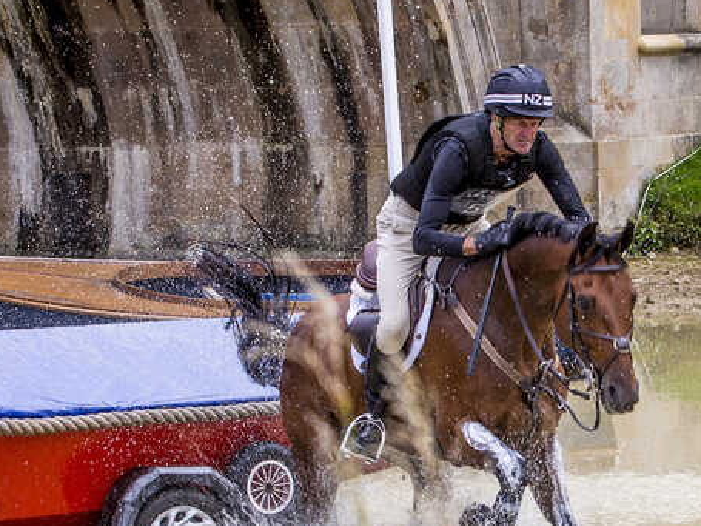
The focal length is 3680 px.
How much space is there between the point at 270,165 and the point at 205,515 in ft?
84.6

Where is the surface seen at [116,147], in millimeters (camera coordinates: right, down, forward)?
(-2639, -1303, 41403)

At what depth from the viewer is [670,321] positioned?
102 ft

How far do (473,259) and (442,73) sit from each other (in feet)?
72.2

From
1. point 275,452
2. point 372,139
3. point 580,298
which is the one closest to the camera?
point 580,298

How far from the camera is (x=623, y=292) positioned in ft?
40.0

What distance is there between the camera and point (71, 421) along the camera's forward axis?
14000 mm

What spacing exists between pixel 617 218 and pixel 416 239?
2623 centimetres

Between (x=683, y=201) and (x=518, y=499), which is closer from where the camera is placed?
(x=518, y=499)

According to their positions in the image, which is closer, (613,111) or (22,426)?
(22,426)

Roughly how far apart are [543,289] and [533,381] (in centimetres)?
40

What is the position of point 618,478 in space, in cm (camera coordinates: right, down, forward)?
(138, 111, 1892)

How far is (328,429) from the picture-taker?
1460cm

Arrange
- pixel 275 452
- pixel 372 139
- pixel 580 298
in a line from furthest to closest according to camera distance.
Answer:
pixel 372 139 > pixel 275 452 > pixel 580 298

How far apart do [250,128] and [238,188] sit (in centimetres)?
72

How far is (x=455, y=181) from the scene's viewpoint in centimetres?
1317

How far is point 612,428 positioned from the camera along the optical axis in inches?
843

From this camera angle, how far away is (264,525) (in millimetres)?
14895

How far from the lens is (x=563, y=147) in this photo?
38377mm

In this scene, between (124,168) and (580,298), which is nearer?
(580,298)

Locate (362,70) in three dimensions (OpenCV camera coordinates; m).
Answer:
(0.13, -1.98, 37.78)

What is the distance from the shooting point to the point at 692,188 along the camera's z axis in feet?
129

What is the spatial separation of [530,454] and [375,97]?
2534 cm
